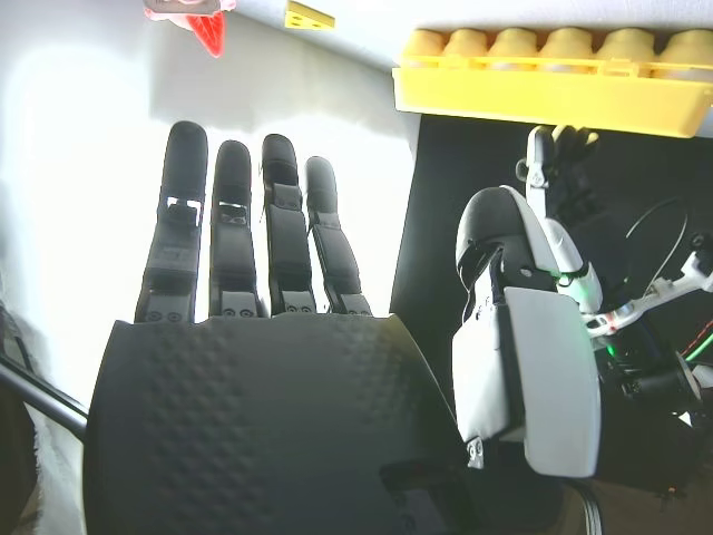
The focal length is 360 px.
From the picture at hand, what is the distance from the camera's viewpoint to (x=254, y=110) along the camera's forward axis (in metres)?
0.405

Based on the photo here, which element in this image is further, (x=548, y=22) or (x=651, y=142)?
(x=651, y=142)

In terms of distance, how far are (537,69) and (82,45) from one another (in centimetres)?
40.1

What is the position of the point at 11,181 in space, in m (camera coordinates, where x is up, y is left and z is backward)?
(0.082, 0.296, -0.286)

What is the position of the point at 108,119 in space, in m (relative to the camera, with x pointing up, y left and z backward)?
(0.147, 0.234, -0.318)

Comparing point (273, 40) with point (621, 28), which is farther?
point (273, 40)

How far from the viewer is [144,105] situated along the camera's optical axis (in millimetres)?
333

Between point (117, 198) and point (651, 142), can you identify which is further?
point (651, 142)

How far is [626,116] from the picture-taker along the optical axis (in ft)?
0.929

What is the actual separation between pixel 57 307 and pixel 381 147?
0.456m

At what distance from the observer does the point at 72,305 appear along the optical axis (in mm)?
335

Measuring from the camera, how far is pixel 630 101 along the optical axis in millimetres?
276

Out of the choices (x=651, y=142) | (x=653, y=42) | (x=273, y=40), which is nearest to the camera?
(x=653, y=42)

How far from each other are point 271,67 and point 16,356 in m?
0.402

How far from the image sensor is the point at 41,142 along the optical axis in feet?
0.957

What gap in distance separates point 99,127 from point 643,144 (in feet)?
2.775

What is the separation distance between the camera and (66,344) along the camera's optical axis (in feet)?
1.111

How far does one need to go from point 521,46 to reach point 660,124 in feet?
0.436

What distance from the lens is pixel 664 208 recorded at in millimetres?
654

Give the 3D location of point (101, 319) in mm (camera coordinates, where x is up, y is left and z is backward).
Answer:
(-43, 265, -353)

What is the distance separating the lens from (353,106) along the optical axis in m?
0.498

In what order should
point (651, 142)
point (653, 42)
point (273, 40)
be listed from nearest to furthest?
point (653, 42), point (273, 40), point (651, 142)

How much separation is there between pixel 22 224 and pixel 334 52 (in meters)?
0.399
